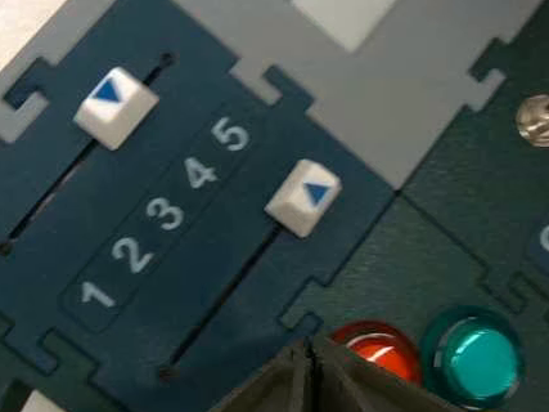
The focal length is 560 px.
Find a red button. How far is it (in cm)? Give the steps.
Position in the image: (379, 344)
Edges: (347, 325), (418, 365)
Size in the image = sqrt((418 - 347)^2 + (365 - 325)^2) = 81 px
Physical size ≈ 2.4 cm
Depth = focal length * physical size / size in the image = 560 * 2.4 / 81 = 16.6 cm
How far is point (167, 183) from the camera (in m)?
0.160
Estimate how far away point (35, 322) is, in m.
0.152
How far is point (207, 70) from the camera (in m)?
0.164
